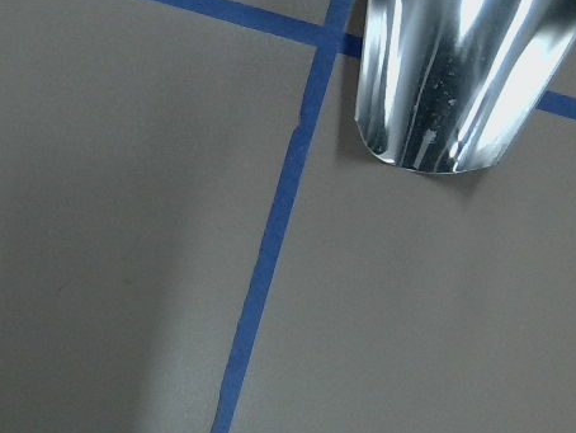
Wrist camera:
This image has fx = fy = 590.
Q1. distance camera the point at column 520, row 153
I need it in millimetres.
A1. 293 mm

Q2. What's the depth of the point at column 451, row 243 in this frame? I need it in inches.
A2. 11.6 in

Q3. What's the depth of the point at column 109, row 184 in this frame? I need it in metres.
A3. 0.277 m

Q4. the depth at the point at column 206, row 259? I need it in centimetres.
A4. 28.4 cm

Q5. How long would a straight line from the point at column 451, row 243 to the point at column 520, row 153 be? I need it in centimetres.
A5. 5.5 cm

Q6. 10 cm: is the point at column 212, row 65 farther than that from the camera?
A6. Yes

